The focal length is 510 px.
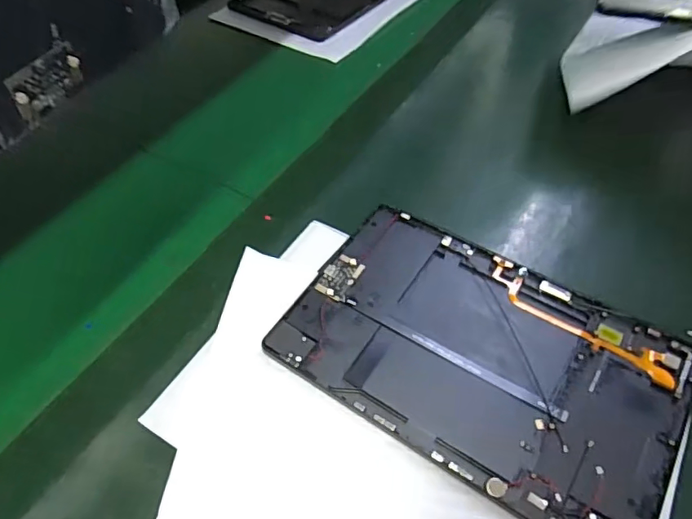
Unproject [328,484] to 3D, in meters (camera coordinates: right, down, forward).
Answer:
(-0.010, 0.124, 0.273)

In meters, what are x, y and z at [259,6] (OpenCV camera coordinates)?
(-0.112, -0.323, 0.659)

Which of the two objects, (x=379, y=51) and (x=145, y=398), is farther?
(x=379, y=51)

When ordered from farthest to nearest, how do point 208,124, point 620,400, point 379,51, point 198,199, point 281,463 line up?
point 379,51 → point 208,124 → point 198,199 → point 620,400 → point 281,463

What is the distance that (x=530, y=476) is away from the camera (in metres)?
0.280

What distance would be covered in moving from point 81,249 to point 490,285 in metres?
0.311

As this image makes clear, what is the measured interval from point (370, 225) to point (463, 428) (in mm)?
164

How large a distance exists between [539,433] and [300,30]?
0.521m

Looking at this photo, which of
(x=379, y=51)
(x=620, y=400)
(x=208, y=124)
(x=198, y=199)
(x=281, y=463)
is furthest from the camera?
(x=379, y=51)

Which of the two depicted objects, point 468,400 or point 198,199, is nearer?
point 468,400

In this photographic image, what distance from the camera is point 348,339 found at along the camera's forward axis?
333 millimetres

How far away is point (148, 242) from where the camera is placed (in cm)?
39.5

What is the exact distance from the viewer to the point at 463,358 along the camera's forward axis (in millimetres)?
326

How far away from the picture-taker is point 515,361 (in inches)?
12.74

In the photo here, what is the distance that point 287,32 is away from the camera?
0.617 metres

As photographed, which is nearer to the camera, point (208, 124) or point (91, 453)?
point (91, 453)

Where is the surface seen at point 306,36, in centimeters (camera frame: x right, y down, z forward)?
(-4.8, -26.4, 61.1)

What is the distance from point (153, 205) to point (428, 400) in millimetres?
272

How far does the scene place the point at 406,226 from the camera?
0.391 m

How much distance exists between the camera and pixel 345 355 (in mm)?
326

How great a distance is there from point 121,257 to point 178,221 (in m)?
0.054

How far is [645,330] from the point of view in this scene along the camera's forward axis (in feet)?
1.108

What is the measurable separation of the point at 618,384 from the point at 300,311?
0.668 ft
